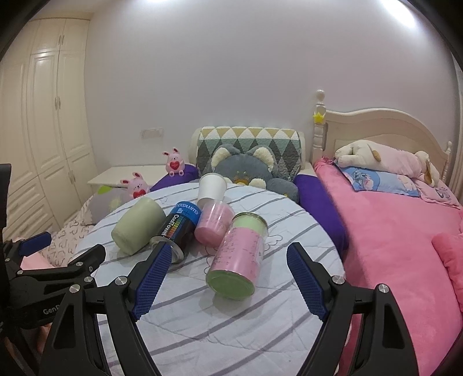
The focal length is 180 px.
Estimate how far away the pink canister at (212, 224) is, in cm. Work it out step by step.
Real size ~ 8.4 cm
Opposite edges: (204, 245), (222, 202)
Apparent size = sqrt((222 - 204)**2 + (245 - 202)**2) = 47 px
Distance from the camera = focal length * real size / apparent size = 180 * 8.4 / 47 = 32.2 cm
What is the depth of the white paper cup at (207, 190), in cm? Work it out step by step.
Real size ~ 6.0 cm
Opposite edges: (198, 189), (224, 192)
Apparent size = sqrt((224 - 198)**2 + (192 - 189)**2) = 26 px
Distance from the camera = focal length * real size / apparent size = 180 * 6.0 / 26 = 41.5 cm
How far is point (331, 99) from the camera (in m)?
0.906
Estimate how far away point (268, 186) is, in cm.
89.4
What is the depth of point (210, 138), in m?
1.087
